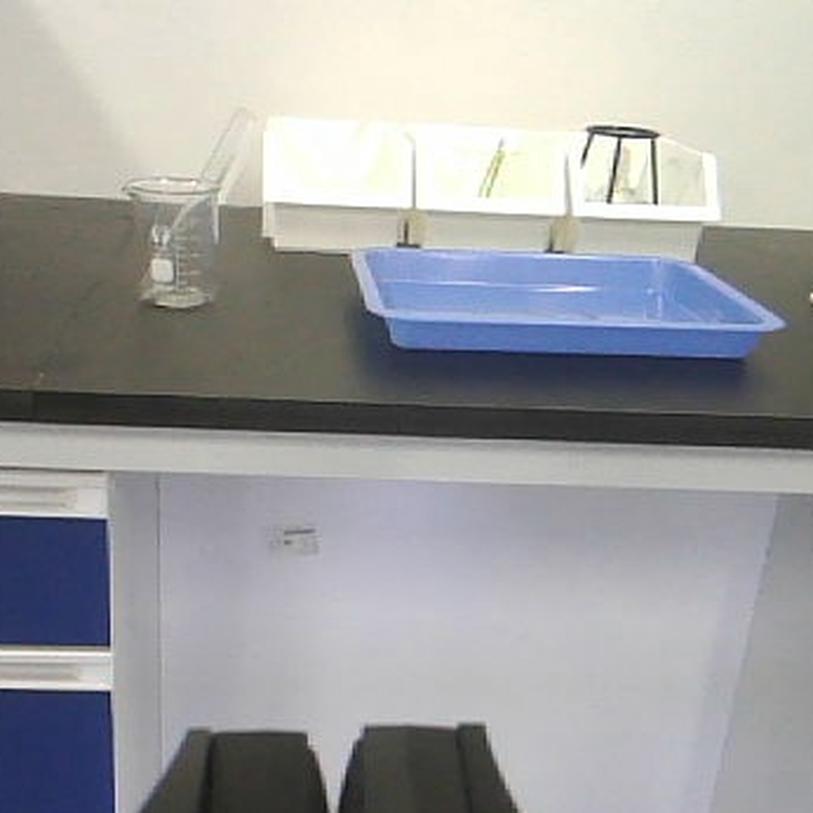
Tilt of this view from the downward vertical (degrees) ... 70
